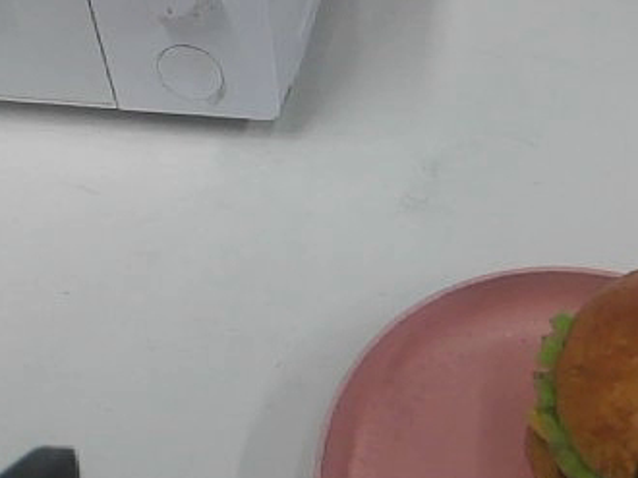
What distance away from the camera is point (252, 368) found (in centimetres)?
44.3

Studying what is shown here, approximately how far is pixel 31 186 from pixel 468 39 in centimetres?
28.0

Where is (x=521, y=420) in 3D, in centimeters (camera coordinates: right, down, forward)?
(8.6, 7.8, 40.6)

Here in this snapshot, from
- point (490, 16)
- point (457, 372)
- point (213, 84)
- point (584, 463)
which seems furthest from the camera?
point (490, 16)

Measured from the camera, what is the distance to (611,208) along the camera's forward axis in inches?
19.68

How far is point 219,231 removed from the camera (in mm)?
506

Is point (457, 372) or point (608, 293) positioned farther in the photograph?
point (457, 372)

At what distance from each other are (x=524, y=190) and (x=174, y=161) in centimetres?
19.4

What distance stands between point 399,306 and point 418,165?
103mm

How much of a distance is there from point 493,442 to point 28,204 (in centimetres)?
28.2

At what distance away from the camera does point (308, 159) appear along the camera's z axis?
0.541 metres

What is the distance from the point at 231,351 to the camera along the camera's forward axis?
451 mm

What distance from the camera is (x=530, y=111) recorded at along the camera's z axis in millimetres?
559

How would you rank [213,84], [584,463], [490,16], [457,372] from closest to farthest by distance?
1. [584,463]
2. [457,372]
3. [213,84]
4. [490,16]

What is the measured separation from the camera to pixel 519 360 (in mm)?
427

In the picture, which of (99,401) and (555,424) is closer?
(555,424)

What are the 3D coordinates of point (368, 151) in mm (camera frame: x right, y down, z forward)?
(28, -49, 542)

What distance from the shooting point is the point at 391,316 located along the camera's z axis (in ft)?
1.505

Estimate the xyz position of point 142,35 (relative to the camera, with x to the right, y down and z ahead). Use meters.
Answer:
(-0.092, -0.106, 0.515)

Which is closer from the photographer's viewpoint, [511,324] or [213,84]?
[511,324]

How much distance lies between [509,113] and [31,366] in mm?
296

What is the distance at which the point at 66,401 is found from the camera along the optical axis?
437mm

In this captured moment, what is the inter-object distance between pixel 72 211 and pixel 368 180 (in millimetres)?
159
